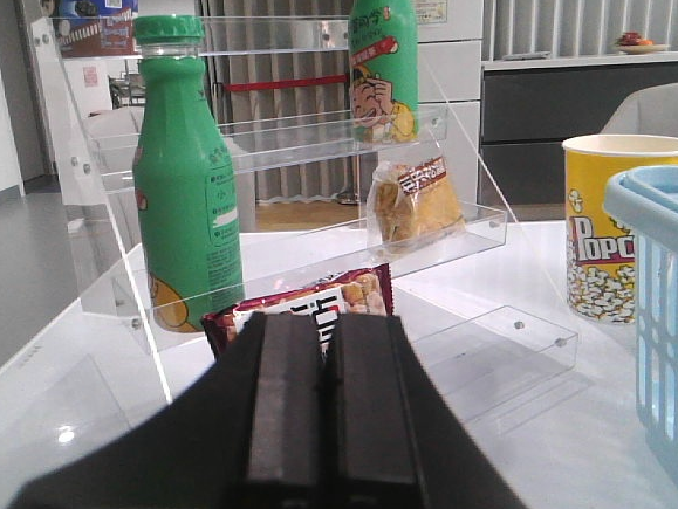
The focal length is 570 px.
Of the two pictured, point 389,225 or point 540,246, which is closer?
point 389,225

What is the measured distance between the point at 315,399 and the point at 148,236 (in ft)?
1.036

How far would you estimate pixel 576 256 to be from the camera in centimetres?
59.8

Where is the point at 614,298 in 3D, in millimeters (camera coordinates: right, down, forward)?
(274, 44, 586)

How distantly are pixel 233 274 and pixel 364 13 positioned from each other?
27.6 centimetres

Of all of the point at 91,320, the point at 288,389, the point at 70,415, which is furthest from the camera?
the point at 91,320

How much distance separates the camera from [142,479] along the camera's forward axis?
0.065 meters

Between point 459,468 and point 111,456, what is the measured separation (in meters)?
0.042

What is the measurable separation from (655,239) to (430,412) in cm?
28.6

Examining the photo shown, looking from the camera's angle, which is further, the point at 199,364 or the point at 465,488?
the point at 199,364

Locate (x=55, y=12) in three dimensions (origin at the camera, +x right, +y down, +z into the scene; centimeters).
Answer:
(-22.6, -19.3, 44.7)

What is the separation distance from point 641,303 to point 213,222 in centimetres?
29.3

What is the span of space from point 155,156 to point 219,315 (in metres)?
0.108

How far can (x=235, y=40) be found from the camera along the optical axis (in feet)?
1.712

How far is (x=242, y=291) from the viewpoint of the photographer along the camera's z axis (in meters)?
0.390

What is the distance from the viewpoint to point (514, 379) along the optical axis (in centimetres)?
51.0

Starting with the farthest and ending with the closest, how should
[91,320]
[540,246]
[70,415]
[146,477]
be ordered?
[540,246], [91,320], [70,415], [146,477]

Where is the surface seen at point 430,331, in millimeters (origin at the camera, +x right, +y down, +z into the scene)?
(94, 80, 603)

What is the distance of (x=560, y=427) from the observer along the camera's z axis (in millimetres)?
447

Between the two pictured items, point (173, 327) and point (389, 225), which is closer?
point (173, 327)

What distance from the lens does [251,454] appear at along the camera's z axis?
74 millimetres

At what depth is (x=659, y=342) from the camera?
0.378m

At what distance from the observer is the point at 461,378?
516mm
